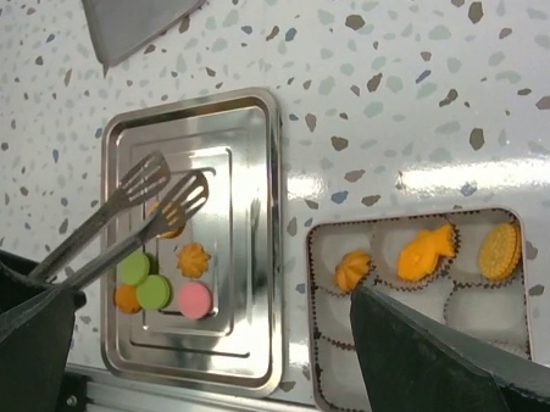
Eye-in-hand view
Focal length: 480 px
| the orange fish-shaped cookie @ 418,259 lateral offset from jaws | 18.3 centimetres right. |
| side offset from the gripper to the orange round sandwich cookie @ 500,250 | 23.5 centimetres right. |
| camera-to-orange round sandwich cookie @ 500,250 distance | 39.1 centimetres. |
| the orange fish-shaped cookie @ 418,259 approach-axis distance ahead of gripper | 17.9 centimetres. |
